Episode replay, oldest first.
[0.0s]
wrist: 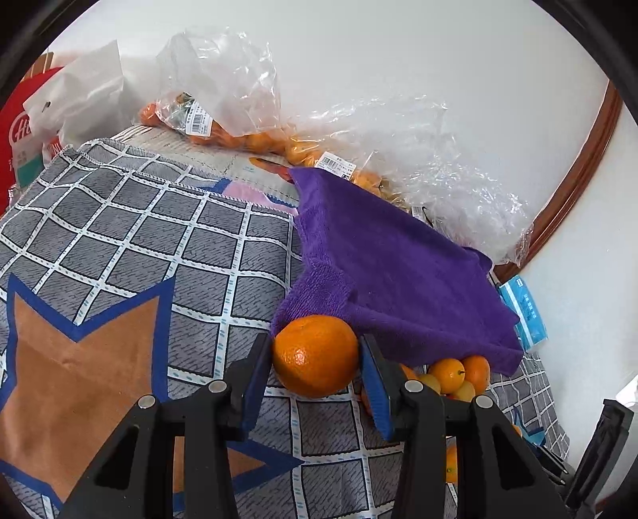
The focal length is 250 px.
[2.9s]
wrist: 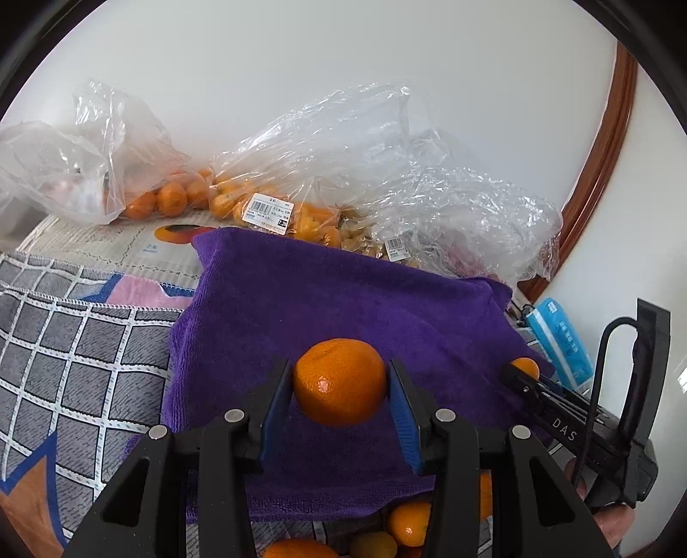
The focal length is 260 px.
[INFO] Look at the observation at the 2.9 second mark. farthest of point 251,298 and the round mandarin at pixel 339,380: point 251,298
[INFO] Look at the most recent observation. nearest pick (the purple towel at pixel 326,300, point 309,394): point 309,394
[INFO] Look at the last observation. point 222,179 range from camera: 27.4 centimetres
